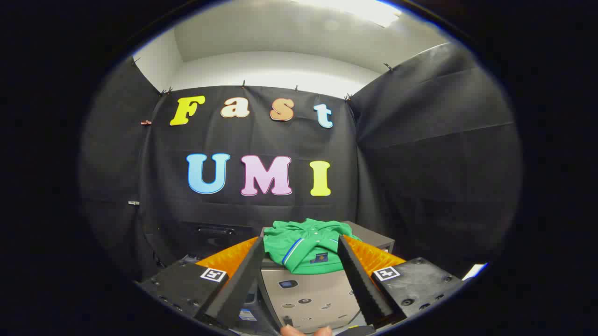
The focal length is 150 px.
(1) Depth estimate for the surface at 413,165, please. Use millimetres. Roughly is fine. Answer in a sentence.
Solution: From where the picture was taken, the surface at 413,165 is about 761mm away.
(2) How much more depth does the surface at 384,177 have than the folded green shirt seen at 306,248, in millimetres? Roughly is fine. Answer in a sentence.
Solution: Depth-wise, the surface at 384,177 exceeds the folded green shirt seen at 306,248 by 667mm.
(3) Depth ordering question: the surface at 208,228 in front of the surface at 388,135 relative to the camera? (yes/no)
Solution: yes
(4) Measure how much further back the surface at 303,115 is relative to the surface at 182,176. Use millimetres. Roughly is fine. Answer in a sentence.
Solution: Behind the surface at 182,176, at a greater camera distance, sits the surface at 303,115, by 393mm.
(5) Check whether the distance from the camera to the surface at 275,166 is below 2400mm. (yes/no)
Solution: yes
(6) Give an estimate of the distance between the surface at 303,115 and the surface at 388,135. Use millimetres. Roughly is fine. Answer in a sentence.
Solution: The actual distance between the surface at 303,115 and the surface at 388,135 is close to 709mm.
